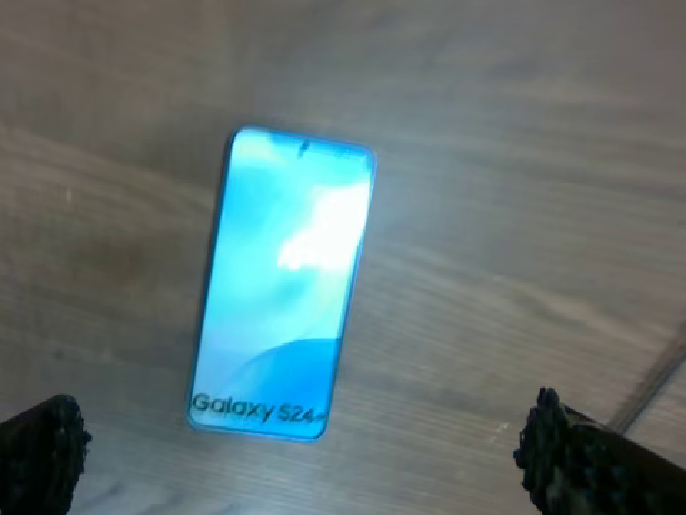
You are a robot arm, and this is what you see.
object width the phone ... 77 mm
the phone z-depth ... 245 mm
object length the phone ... 161 mm
